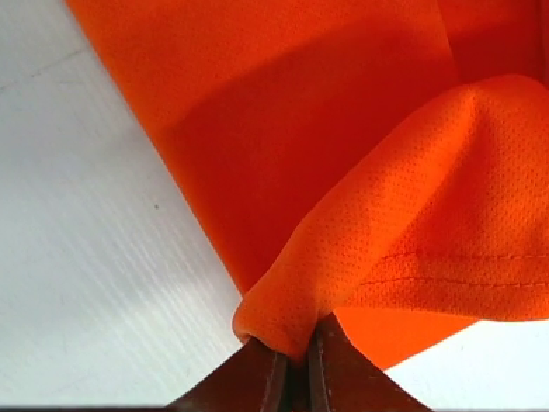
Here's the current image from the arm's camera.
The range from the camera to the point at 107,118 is 173mm.
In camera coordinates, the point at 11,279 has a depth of 187mm.
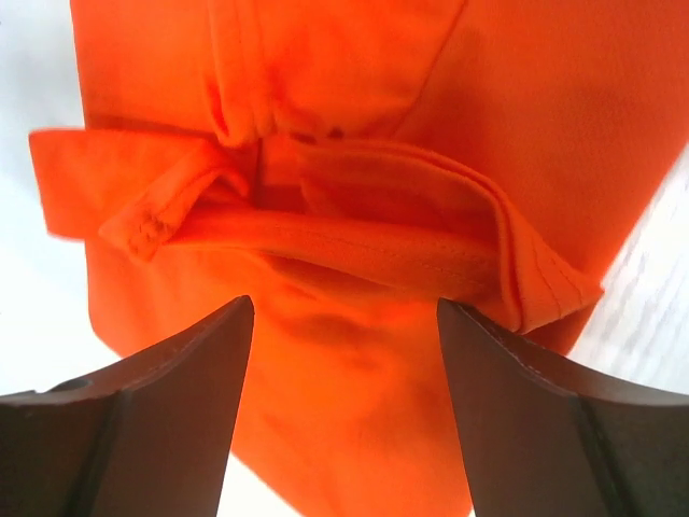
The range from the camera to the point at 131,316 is 228mm.
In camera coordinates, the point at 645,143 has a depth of 121mm.
